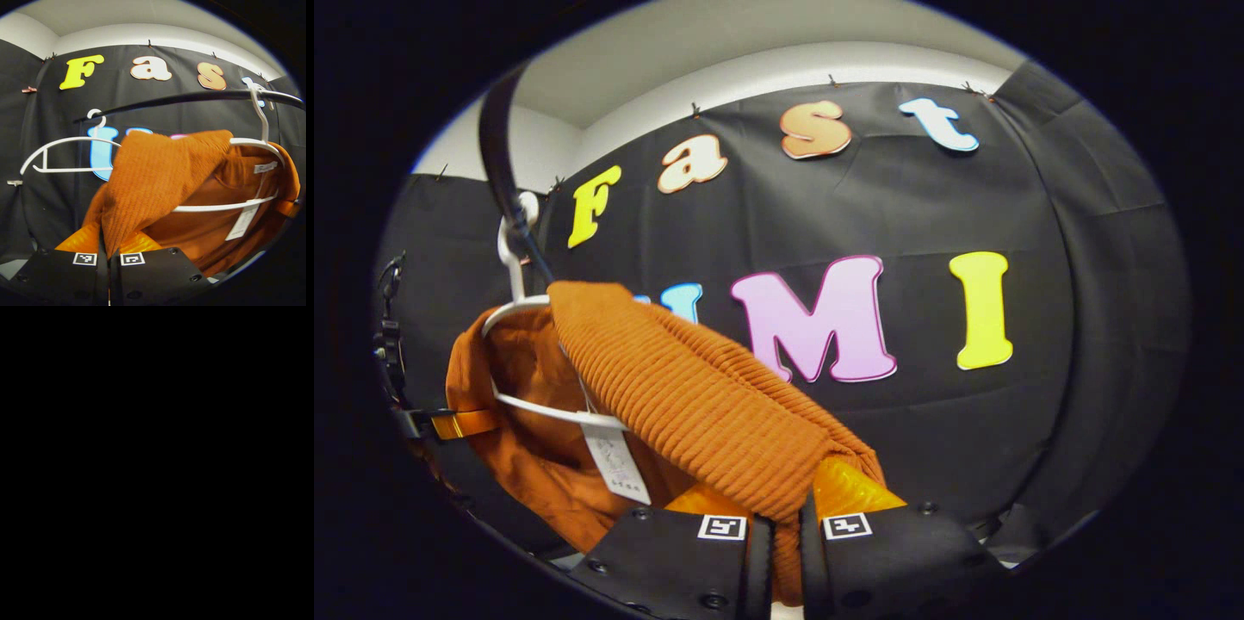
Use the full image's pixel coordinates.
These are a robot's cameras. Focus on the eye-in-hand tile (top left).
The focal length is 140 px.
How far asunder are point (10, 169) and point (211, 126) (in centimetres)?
119.1

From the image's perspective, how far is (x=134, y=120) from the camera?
654 mm

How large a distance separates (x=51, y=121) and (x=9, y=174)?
476mm

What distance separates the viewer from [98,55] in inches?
25.90

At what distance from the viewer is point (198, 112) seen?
0.656m

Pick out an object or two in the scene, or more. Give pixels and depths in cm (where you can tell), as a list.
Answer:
- orange sweater [159, 183]
- black rail [198, 97]: 18.0 cm

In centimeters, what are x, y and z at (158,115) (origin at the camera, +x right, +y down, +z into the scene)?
(3.7, -21.1, 65.6)

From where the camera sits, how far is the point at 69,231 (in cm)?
64.4

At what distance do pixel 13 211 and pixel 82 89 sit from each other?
1.007 meters

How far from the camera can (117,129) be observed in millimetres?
650

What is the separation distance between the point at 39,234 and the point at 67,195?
526 mm

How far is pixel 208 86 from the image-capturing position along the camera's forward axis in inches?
26.00

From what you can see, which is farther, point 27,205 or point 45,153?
point 27,205

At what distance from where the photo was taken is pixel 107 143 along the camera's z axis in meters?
0.655

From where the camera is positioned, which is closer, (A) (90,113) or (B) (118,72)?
(A) (90,113)

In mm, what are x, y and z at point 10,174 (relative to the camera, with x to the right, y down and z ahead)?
(-834, 150, 470)

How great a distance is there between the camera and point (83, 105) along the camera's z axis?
0.633 m

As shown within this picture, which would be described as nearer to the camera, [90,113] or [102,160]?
[90,113]
